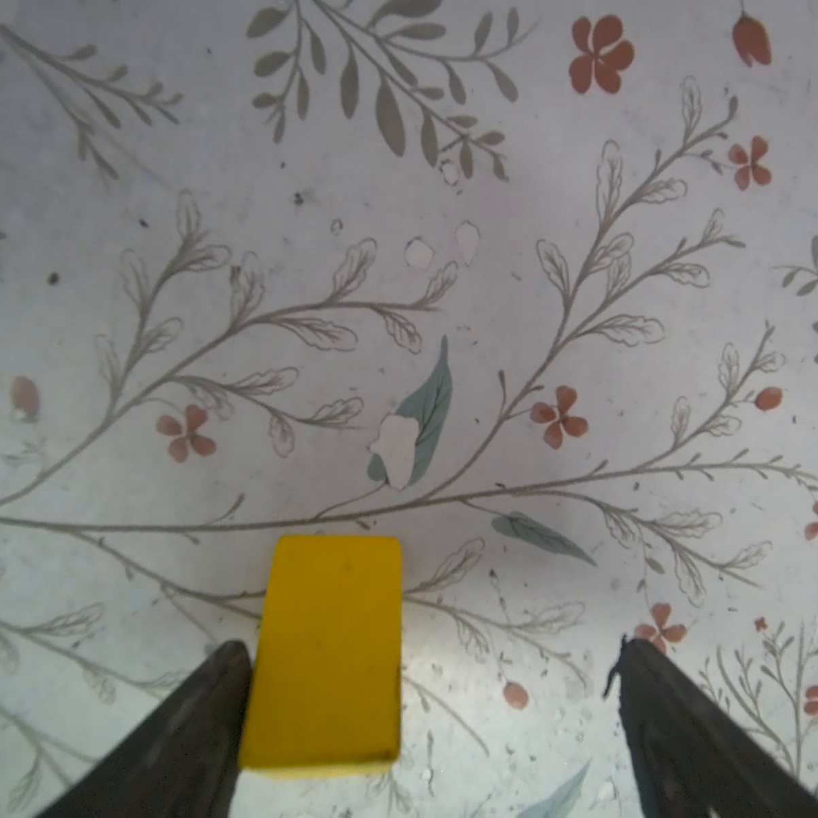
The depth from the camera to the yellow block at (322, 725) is 8cm.
